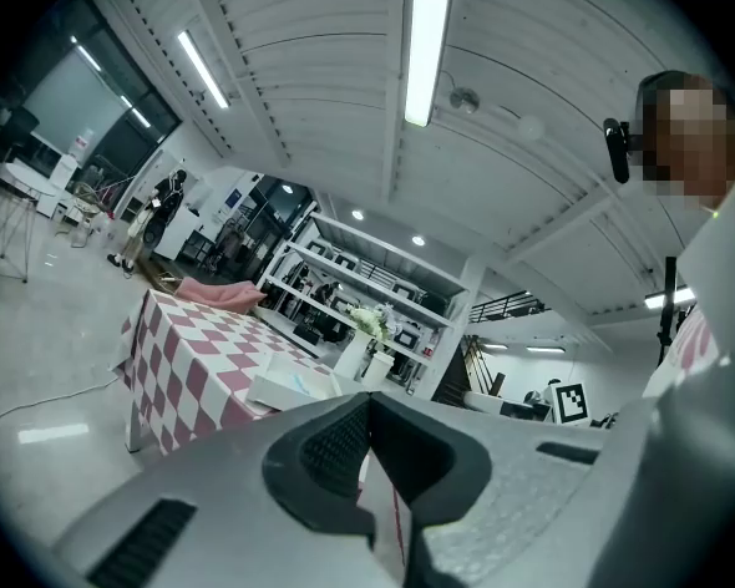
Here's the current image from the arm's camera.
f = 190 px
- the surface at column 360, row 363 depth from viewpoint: 76.7 cm
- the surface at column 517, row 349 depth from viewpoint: 476.7 cm
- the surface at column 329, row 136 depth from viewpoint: 208.3 cm
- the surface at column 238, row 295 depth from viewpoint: 162.1 cm
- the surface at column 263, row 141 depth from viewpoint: 254.7 cm
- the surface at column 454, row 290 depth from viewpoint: 203.5 cm
